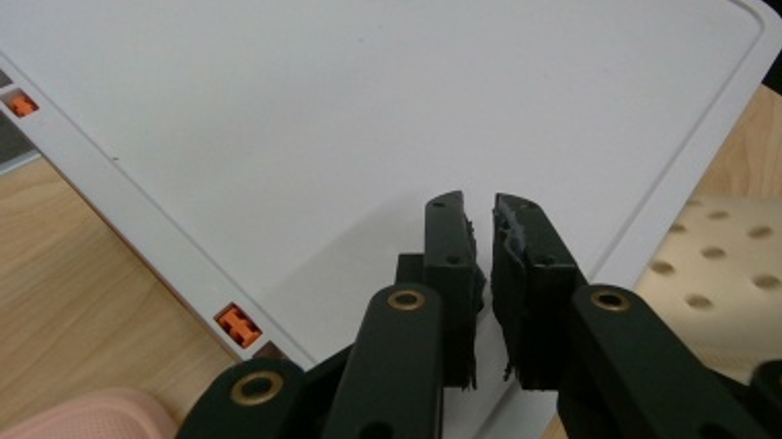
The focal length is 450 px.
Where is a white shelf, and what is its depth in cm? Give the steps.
Position in the image: (308, 111)
Edges: (64, 173), (700, 173)
Apparent size = 700 - 64 = 636 px
Physical size ≈ 17.2 cm
Distance = focal length · physical size / apparent size = 450 · 17.2 / 636 = 12.2 cm
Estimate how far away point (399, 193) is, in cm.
11.4
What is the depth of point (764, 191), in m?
0.381
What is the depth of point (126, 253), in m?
0.269
